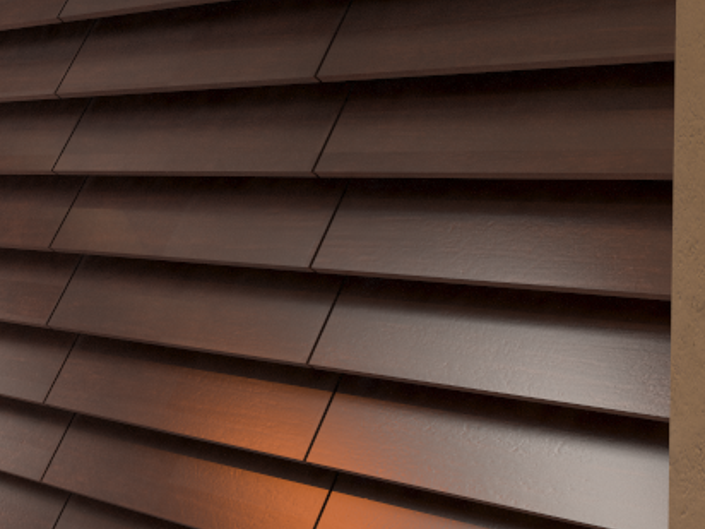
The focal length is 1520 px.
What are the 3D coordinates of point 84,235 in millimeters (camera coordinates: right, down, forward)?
(-644, -71, 3660)

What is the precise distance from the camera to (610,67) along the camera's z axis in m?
2.59

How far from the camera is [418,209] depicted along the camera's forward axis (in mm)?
2890

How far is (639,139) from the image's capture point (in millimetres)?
2460

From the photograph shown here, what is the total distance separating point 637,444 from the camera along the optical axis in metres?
2.52

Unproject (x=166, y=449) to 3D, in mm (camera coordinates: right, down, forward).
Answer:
(-422, 417, 3503)

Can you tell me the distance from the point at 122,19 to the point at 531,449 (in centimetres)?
163

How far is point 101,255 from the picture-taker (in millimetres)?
3748

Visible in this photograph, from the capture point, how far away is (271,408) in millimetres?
3181

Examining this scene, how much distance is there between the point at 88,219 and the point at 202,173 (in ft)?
1.69

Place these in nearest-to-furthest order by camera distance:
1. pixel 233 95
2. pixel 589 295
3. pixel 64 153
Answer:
1. pixel 589 295
2. pixel 233 95
3. pixel 64 153

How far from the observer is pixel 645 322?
2513mm

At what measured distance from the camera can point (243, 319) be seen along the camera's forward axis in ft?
10.6

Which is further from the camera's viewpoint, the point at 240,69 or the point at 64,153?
the point at 64,153

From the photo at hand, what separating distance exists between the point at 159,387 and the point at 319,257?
0.66m

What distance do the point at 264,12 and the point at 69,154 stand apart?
0.73 metres

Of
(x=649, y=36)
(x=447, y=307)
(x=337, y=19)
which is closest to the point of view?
(x=649, y=36)

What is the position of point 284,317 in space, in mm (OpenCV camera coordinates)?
(-139, 107, 3147)

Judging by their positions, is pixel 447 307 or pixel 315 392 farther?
pixel 315 392

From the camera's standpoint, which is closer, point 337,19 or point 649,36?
point 649,36

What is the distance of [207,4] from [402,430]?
115cm

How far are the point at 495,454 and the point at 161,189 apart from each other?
1193 mm

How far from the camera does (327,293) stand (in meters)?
3.10
